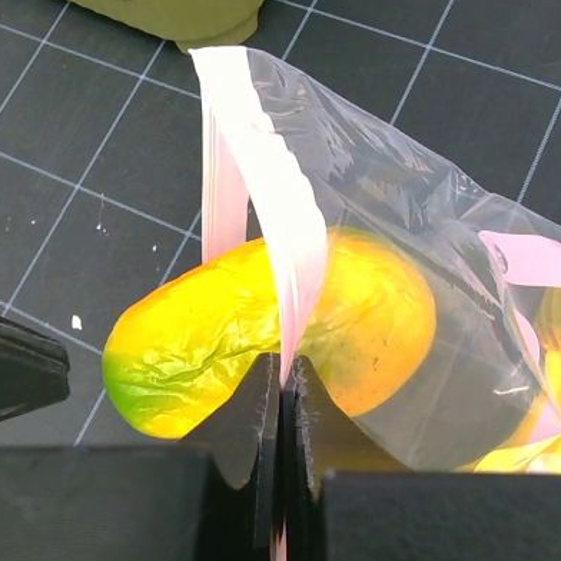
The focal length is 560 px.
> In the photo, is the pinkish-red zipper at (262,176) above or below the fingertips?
above
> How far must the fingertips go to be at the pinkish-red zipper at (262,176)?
roughly 2 inches
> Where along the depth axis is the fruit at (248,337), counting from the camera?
roughly 6 inches
